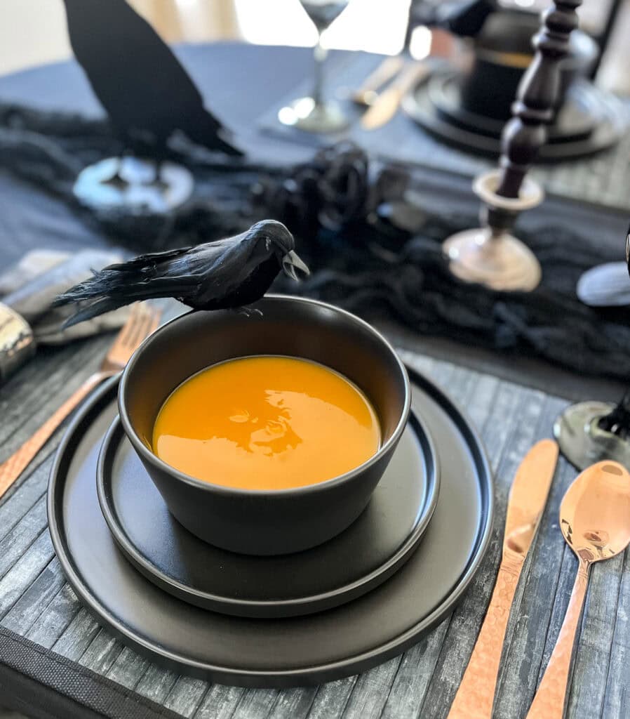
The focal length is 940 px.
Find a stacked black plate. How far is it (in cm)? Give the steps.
Location: (285, 590)
Endpoints: (62, 564), (483, 550)
Apparent size = √((483 − 62)² + (564 − 550)²) = 421 px
Real size ≈ 23.4 cm
Depth = focal length × real size ÷ apparent size = 940 × 23.4 ÷ 421 = 52.2 cm
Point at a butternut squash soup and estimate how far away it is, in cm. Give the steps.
Location: (265, 425)
Endpoints: (155, 427), (377, 423)
Apparent size = √((377 − 155)² + (427 − 423)²) = 222 px
Real size ≈ 13.2 cm
Depth = focal length × real size ÷ apparent size = 940 × 13.2 ÷ 222 = 55.9 cm
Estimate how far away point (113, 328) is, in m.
0.73
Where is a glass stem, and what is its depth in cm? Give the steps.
Location: (319, 71)
Endpoints: (318, 104), (320, 34)
Apparent size = √((320 − 318)² + (104 − 34)²) = 70 px
Real size ≈ 8.3 cm
Depth = focal length × real size ÷ apparent size = 940 × 8.3 ÷ 70 = 111.5 cm
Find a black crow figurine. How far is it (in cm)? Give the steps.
Location: (193, 274)
Endpoints: (53, 304), (297, 255)
Apparent size = √((297 − 53)² + (304 − 255)²) = 249 px
Real size ≈ 13.9 cm
Depth = focal length × real size ÷ apparent size = 940 × 13.9 ÷ 249 = 52.5 cm
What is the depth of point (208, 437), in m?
0.55
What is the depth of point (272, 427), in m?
0.55
